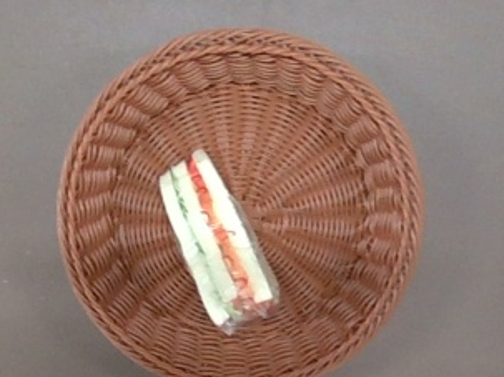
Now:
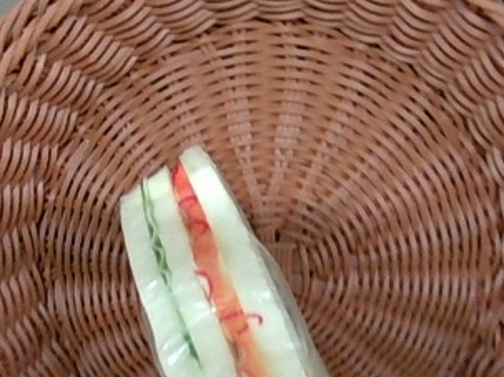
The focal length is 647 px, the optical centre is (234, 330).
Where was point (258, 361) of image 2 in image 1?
[232, 251]
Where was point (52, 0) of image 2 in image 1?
[131, 77]
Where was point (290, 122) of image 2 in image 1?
[249, 136]
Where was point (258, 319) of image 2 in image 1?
[232, 233]
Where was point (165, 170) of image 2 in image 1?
[183, 162]
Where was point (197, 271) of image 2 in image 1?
[202, 211]
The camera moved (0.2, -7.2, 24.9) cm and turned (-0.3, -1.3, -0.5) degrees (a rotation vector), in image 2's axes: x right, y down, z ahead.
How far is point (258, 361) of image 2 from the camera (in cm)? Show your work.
In image 1: (232, 251)
Lens distortion: small
With the camera's turn undone = (232, 251) rotated by (0.3, 1.3, 0.5) degrees = (247, 248)
Shift in y = 248 - 361 = -113 px
Pixels from centre = 248 - 330 = -82 px
Depth = (focal length * move down - pixels from centre * move ahead) / shift = (647 * (-7.2) - (-82) * 24.9) / (-113) = (-4658.4 - (-2041.8)) / (-113) = -2616.6 / (-113) = 23.2 cm
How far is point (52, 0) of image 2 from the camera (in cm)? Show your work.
In image 1: (131, 77)
Lens distortion: small
With the camera's turn undone = (131, 77) rotated by (0.3, 1.3, 0.5) degrees = (148, 73)
Shift in x = 148 - 52 = 96 px
Pixels from centre = 148 - 234 = -86 px
Depth = (focal length * move right - pixels from centre * move ahead) / shift = (647 * 0.2 - (-86) * 24.9) / 96 = (129.4 - (-2141.4)) / 96 = 2270.8 / 96 = 23.7 cm
